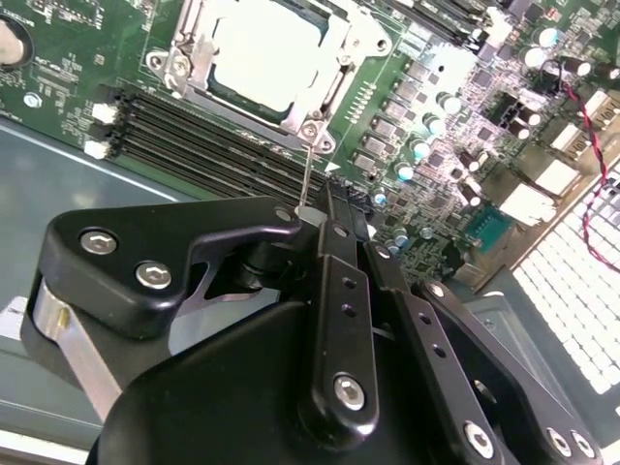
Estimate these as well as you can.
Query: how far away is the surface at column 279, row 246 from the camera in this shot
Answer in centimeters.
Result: 10.7
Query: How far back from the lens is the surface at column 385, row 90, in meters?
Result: 0.193
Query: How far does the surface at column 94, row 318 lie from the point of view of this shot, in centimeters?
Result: 7.0
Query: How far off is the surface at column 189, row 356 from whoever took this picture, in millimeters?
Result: 64
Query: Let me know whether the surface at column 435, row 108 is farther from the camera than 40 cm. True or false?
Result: false
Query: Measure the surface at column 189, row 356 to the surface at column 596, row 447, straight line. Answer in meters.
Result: 0.086
